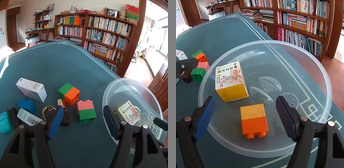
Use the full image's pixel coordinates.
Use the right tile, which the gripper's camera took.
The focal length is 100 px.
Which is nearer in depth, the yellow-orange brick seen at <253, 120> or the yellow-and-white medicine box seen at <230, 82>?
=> The yellow-orange brick
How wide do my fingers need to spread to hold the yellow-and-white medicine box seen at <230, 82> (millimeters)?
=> 46 millimeters
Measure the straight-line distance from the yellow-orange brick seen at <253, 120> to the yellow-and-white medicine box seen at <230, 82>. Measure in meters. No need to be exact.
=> 0.07 meters
